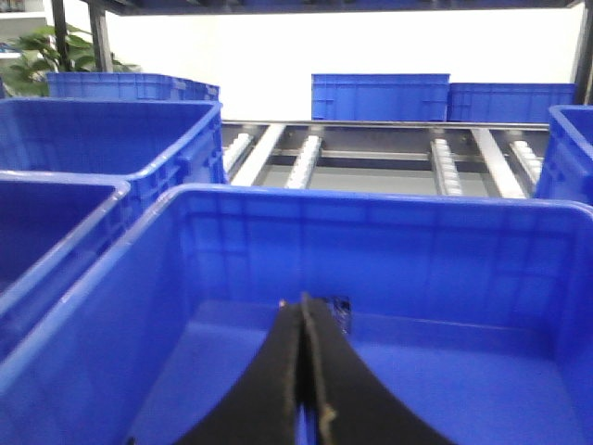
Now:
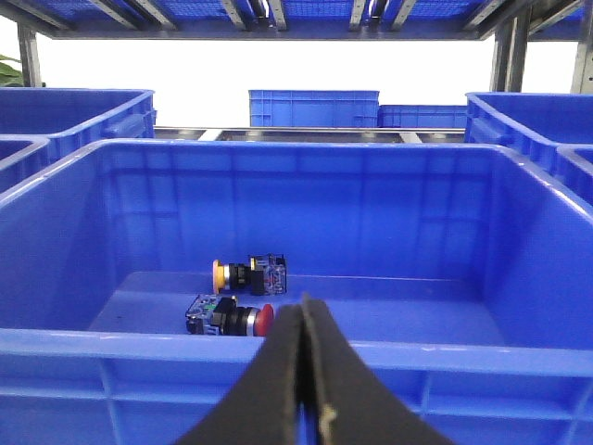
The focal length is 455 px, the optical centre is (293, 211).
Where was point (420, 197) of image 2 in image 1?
[494, 250]
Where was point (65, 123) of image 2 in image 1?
[139, 136]
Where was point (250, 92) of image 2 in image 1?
[313, 76]
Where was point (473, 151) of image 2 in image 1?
[556, 210]
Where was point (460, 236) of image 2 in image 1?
[536, 290]
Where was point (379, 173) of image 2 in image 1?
[451, 226]
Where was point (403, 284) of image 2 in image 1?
[471, 332]
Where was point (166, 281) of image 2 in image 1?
[235, 314]
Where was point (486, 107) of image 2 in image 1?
[573, 132]
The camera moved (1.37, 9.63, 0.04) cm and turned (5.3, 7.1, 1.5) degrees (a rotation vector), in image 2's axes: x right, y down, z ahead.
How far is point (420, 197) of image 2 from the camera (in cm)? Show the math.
In image 1: (494, 250)
Lens distortion: small
Without the rotation = (494, 250) rotated by (-5.3, -7.1, -1.5) degrees = (433, 286)
Parallax in y = 286 - 197 = 89 px
Pixels from centre = 286 - 211 = 75 px
Depth = (focal length * move down - pixels from centre * move ahead) / parallax = (455 * 9.63 - 75 * 0.04) / 89 = (4381.65 - 3) / 89 = 4378.65 / 89 = 49.2 cm
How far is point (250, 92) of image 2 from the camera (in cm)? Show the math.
In image 1: (313, 76)
Lens distortion: small
Without the rotation = (313, 76) rotated by (-5.3, -7.1, -1.5) degrees = (254, 121)
Parallax in y = 121 - 92 = 29 px
Pixels from centre = 121 - 211 = -90 px
Depth = (focal length * move down - pixels from centre * move ahead) / parallax = (455 * 9.63 - (-90) * 0.04) / 29 = (4381.65 - (-3.6)) / 29 = 4385.25 / 29 = 151.2 cm
